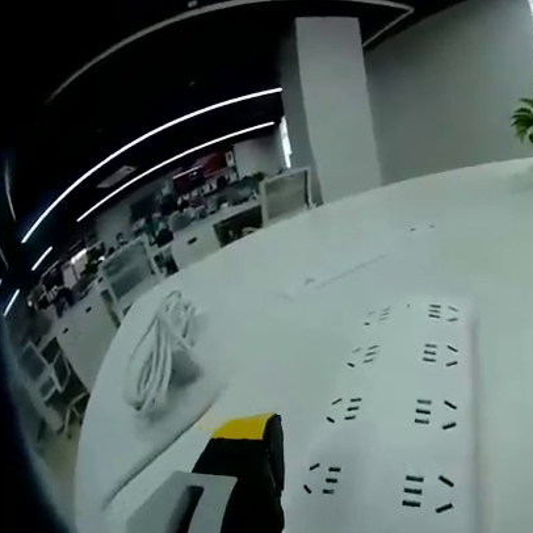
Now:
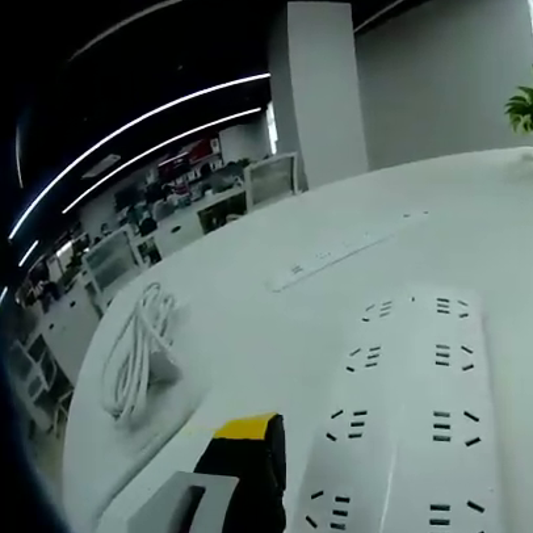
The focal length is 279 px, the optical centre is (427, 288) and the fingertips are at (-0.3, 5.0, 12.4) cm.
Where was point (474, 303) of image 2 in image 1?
[464, 309]
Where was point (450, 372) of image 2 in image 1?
[436, 367]
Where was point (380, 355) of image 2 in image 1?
[376, 352]
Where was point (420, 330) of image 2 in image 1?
[413, 331]
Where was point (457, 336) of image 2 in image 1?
[445, 337]
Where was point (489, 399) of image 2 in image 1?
[468, 391]
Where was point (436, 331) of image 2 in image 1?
[426, 332]
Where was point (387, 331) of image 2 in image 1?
[385, 333]
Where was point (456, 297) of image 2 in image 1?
[447, 303]
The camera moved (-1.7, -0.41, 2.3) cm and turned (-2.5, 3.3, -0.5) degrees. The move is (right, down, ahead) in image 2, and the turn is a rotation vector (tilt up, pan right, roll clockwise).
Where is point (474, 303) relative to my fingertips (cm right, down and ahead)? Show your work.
Match in image 1: (464, 309)
Lens distortion: small
With the camera's turn undone = (464, 309) rotated by (2.5, -3.3, 0.5) degrees = (448, 297)
Parallax in x = 448 - 474 = -26 px
Pixels from centre = 448 - 427 = 21 px
Depth = (focal length * move right - pixels from centre * move ahead) / parallax = (279 * (-1.7) - 21 * 2.3) / (-26) = (-474.3 - 48.3) / (-26) = -522.6 / (-26) = 20.1 cm
Right of the camera = (x - centre x) * depth / focal length = (474 - 427) * 20.1 / 279 = 3.4 cm
Down from the camera = (y - centre y) * depth / focal length = (303 - 288) * 20.1 / 279 = 1.1 cm
From the fingertips = (right, down, depth) - fingertips = (3.4, 1.1, 20.1) - (-0.3, 5.0, 12.4) = (3.7, -3.9, 7.7) cm
Between the fingers? no
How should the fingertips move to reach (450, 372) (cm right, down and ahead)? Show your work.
Match in image 1: (436, 367)
Lens distortion: small
With the camera's turn undone = (436, 367) rotated by (2.5, -3.3, 0.5) degrees = (419, 354)
Parallax in x = 419 - 450 = -31 px
Pixels from centre = 419 - 427 = -8 px
Depth = (focal length * move right - pixels from centre * move ahead) / parallax = (279 * (-1.7) - (-8) * 2.3) / (-31) = (-474.3 - (-18.4)) / (-31) = -455.9 / (-31) = 14.7 cm
Right of the camera ≈ 1.3 cm
Down from the camera ≈ 4.6 cm
From the fingertips = (right, down, depth) - fingertips = (1.3, 4.6, 14.7) - (-0.3, 5.0, 12.4) = (1.6, -0.4, 2.3) cm
Between the fingers? no
